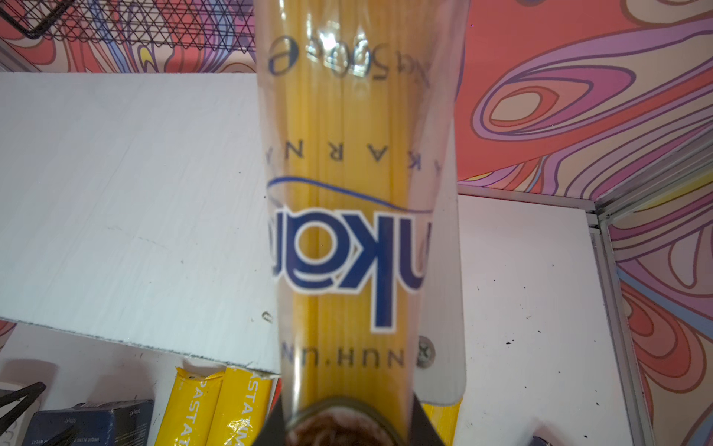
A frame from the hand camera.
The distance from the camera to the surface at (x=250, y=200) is 16.0cm.
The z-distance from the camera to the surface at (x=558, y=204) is 51.1cm.
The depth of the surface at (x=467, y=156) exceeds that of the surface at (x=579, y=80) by 15.2cm.
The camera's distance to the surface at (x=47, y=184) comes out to 18.5cm.
